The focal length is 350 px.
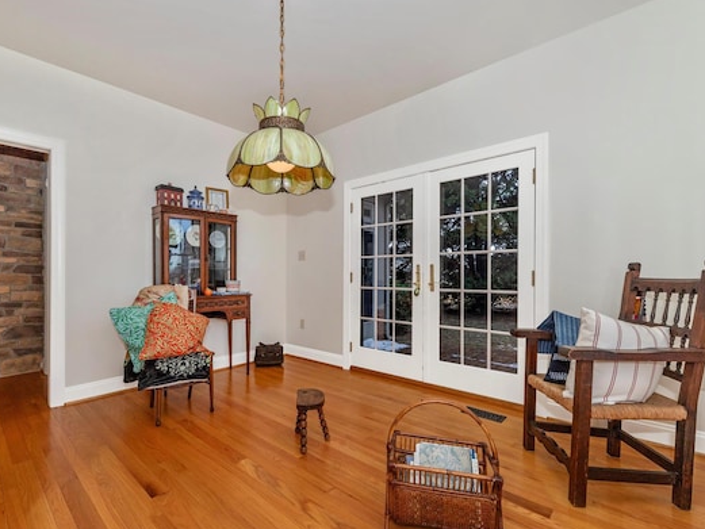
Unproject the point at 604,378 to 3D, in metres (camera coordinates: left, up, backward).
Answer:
(-1.17, -0.54, -1.74)

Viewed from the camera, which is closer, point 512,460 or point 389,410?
point 512,460

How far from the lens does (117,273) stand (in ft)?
10.0

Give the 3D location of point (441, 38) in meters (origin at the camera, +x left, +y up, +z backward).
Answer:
(-0.62, 1.61, -2.65)

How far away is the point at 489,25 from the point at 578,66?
2.30ft

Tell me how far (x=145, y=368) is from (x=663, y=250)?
3486 millimetres

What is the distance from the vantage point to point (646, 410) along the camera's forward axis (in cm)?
169

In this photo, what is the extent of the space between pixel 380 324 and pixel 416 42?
248 cm

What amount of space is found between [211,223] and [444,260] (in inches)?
92.1

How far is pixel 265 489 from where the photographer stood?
1.69m

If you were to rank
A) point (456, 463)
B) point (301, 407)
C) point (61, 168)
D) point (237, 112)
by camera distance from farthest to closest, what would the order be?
1. point (237, 112)
2. point (61, 168)
3. point (301, 407)
4. point (456, 463)

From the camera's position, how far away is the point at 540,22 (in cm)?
252

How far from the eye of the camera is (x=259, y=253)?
4.27 meters

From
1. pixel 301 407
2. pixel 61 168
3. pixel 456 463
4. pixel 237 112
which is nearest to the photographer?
pixel 456 463

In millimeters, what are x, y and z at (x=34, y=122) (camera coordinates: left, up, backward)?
(2503, 1112, -2648)

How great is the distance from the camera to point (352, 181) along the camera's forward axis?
3.94 meters

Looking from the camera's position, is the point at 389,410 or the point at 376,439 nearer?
the point at 376,439

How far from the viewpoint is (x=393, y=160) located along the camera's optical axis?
11.9 ft

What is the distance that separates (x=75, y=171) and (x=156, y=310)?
145 centimetres

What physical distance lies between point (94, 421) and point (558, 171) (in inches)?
150

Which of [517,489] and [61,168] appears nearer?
[517,489]

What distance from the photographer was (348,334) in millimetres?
3908

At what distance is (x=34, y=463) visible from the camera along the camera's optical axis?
182 cm
